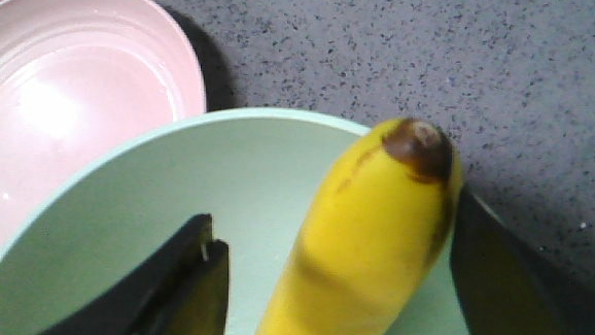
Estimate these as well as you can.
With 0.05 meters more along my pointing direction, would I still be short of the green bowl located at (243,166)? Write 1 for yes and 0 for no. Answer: 1
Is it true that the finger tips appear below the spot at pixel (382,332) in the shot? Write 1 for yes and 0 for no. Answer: 0.
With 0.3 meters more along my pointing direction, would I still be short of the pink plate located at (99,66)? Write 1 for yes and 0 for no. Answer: 0
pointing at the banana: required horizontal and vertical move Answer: 0.009 meters right and 0.008 meters up, roughly.
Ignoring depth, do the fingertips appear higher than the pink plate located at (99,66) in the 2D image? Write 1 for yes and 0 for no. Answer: 0.
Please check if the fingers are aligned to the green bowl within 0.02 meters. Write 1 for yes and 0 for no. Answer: 0
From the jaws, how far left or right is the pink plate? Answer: Should be 0.138 meters left.
